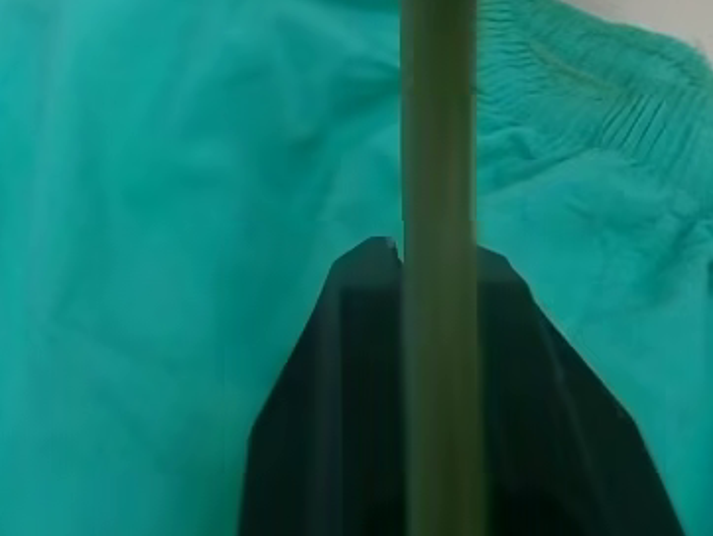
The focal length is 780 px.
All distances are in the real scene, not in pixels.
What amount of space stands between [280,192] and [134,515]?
80 mm

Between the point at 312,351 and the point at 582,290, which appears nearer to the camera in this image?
the point at 312,351

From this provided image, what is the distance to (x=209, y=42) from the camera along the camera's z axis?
205 millimetres

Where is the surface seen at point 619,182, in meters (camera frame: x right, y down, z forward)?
(0.062, -0.021, 0.183)

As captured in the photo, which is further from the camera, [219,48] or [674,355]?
[219,48]

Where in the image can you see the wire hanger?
[450,111]

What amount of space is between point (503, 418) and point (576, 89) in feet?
0.511

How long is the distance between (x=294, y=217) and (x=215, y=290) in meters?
0.027

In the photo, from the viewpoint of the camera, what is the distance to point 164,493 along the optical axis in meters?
0.151

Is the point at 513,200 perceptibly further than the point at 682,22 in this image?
No

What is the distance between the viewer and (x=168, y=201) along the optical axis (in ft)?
0.606

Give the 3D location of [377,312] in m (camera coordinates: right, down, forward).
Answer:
(0.002, 0.004, 0.076)

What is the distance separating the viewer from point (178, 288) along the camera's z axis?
0.570 ft

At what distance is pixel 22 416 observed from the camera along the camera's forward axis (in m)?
0.158

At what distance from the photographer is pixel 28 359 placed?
0.540ft

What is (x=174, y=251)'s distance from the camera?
0.179 meters

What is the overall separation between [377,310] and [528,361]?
0.015m

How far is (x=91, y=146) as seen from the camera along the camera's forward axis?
0.628 feet
